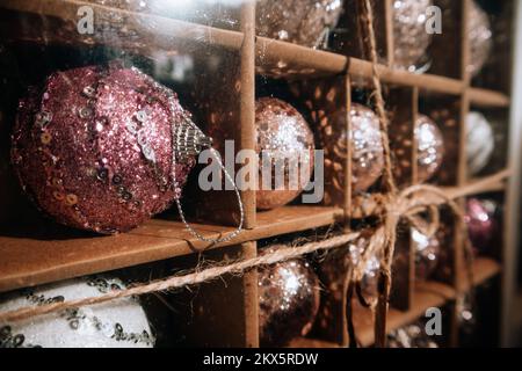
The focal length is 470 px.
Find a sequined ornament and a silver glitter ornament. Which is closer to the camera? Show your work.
Sequined ornament: pixel (102, 147), depth ≈ 20.9 cm
Silver glitter ornament: pixel (282, 152), depth ≈ 25.5 cm
Comparison: 20.9 < 25.5
Answer: sequined ornament
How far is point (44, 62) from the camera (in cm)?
24.4
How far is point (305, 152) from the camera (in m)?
0.265
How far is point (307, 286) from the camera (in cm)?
27.7
